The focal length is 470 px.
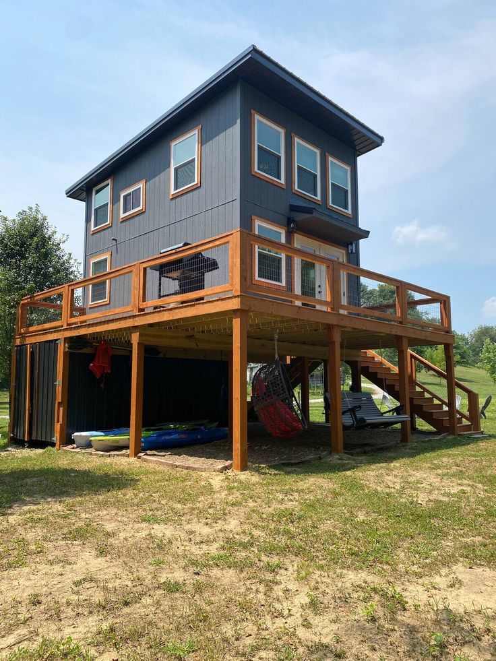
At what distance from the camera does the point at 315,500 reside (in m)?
5.32

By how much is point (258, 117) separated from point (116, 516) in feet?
30.1

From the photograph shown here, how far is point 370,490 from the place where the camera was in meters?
5.74

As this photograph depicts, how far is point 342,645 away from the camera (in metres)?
2.51

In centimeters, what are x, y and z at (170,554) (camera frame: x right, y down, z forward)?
(-61, 179, 378)

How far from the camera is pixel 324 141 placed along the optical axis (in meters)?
12.7

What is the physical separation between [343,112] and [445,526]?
1070 centimetres

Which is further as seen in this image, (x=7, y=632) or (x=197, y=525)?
(x=197, y=525)

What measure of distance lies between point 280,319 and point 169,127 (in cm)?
691

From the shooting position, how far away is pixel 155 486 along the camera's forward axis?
614 centimetres

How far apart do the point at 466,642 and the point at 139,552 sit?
2.42 meters

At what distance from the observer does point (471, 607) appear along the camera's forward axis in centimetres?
289

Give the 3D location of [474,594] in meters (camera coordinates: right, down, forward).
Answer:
(1.47, 1.71, 3.06)

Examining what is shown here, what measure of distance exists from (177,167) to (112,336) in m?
4.72

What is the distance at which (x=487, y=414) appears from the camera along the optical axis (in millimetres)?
18203

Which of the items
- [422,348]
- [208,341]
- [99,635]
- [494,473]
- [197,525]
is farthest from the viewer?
[422,348]

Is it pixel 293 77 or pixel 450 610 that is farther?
pixel 293 77

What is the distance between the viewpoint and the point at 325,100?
11609 millimetres

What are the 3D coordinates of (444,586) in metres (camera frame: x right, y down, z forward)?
(1.32, 1.72, 3.19)

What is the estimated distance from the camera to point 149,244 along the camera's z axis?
40.9 ft

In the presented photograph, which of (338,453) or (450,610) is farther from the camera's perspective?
(338,453)

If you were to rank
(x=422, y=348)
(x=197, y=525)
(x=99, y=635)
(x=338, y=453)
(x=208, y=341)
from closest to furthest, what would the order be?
(x=99, y=635)
(x=197, y=525)
(x=338, y=453)
(x=208, y=341)
(x=422, y=348)

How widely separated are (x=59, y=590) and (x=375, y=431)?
1105cm
